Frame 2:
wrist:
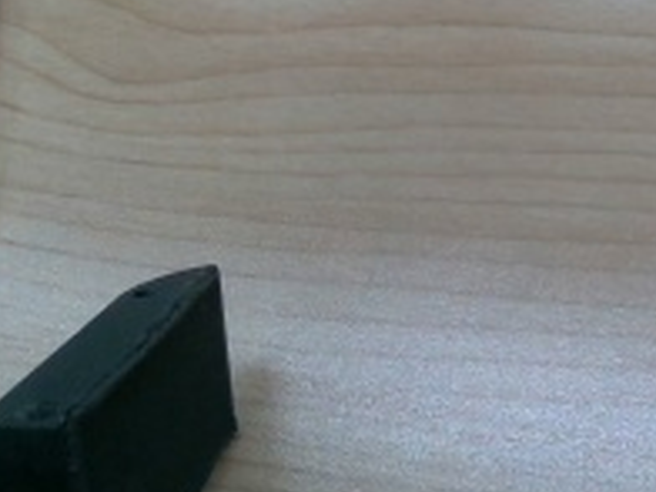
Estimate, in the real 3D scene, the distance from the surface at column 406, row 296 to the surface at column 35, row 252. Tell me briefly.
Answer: About 60 mm, straight-line.
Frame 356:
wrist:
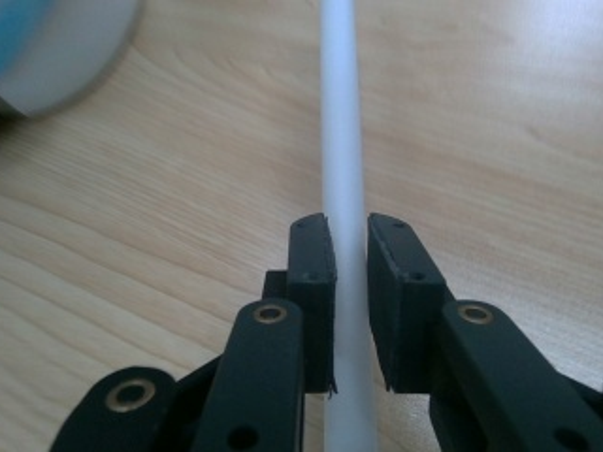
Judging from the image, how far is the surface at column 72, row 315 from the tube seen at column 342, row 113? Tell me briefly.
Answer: I get 117 mm.
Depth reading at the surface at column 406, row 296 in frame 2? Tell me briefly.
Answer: It's 112 mm away.
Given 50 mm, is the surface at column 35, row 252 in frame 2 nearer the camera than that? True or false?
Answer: False.
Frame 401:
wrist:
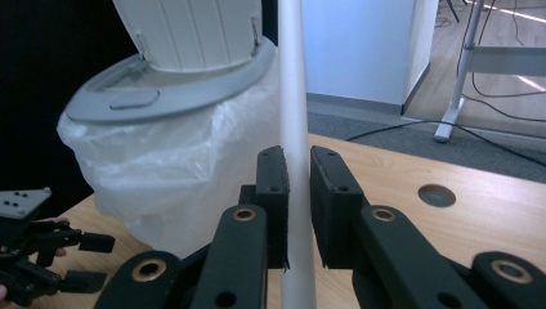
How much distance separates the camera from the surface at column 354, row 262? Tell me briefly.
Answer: The camera is 76 mm from the surface at column 354, row 262.
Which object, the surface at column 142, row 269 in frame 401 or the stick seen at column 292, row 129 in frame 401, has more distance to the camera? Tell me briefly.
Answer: The stick seen at column 292, row 129 in frame 401 is deeper.
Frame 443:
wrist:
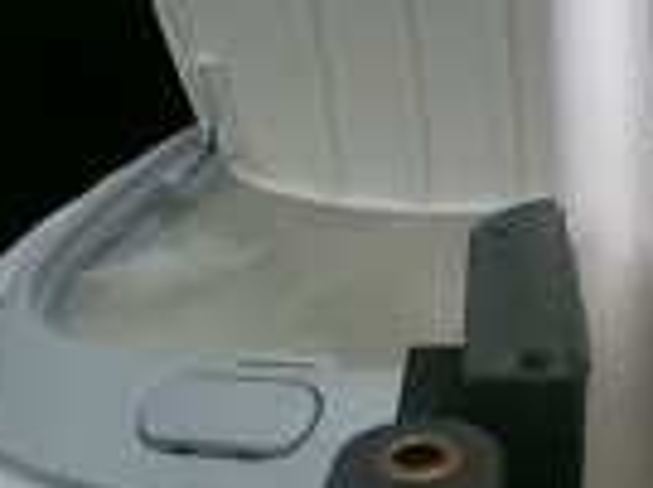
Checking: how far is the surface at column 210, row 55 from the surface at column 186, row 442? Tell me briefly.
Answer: Somewhere around 167 mm.
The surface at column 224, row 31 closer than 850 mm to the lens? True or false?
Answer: True.
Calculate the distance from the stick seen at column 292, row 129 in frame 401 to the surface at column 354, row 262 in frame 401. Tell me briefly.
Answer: 60 mm
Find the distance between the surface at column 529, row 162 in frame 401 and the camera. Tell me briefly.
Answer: Roughly 1266 mm from the viewpoint.
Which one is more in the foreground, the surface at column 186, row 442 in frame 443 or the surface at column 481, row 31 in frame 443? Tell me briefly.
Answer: Going with the surface at column 186, row 442 in frame 443.
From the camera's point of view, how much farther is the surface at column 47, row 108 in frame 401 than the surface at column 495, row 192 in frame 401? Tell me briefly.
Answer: About 649 mm further away.
